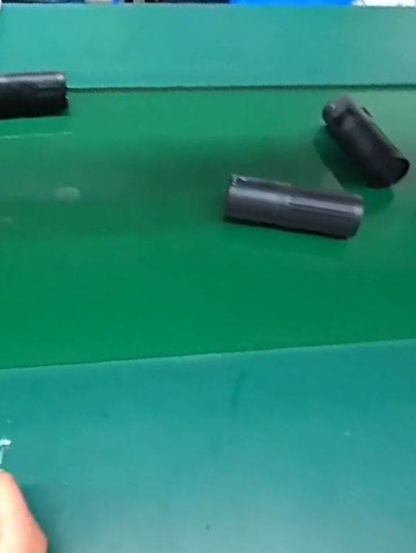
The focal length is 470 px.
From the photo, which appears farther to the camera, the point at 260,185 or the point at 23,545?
the point at 260,185

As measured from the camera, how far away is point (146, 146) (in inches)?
31.61

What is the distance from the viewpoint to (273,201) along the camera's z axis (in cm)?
57.7

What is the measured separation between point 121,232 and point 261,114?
31.9 centimetres

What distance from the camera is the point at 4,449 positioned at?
0.412m

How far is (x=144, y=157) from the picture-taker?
80.7 cm

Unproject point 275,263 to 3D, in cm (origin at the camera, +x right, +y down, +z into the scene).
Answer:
(11.1, -2.2, 79.3)

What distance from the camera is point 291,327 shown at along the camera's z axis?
2.617 ft

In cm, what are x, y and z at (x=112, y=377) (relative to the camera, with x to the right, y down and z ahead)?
(-9.3, 9.7, 46.4)

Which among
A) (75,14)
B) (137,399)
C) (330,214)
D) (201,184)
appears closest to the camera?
(137,399)

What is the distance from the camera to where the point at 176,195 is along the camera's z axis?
828 mm

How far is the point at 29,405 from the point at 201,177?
0.504 meters

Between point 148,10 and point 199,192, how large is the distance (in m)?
0.597

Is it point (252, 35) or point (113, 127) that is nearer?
point (113, 127)

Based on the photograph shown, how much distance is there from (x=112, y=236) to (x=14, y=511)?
0.564 metres

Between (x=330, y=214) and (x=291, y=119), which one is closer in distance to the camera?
(x=330, y=214)

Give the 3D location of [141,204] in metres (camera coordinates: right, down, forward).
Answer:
(-0.118, -0.128, 0.827)

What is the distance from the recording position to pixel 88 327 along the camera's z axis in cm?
84.4

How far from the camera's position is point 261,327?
0.795 metres

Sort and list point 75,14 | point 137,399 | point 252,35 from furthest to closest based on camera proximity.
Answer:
point 252,35 → point 75,14 → point 137,399

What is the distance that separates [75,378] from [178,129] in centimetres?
49.5

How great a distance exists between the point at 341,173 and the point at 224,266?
242 millimetres

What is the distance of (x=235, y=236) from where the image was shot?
81.2 centimetres
